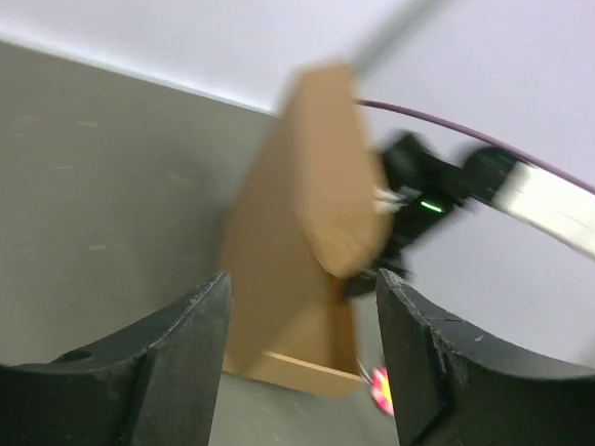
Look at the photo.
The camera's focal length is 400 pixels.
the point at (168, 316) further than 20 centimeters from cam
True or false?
False.
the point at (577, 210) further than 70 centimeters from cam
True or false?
False.
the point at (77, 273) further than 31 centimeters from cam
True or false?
True.
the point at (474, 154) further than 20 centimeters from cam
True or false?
True.
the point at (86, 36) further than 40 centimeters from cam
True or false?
True.
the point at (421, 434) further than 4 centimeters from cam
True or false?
True.
